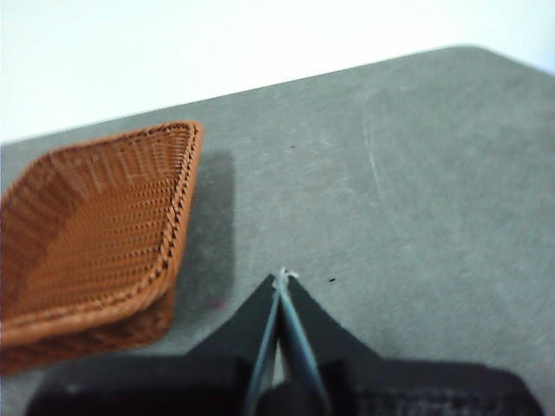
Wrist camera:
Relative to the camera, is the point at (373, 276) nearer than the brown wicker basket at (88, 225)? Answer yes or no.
yes
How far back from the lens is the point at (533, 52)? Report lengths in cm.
74 cm
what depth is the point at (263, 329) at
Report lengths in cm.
9 cm
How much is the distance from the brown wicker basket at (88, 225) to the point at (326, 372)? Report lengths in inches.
15 in
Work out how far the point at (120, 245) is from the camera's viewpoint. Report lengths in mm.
360 mm
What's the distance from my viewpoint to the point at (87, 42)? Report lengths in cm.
64 cm
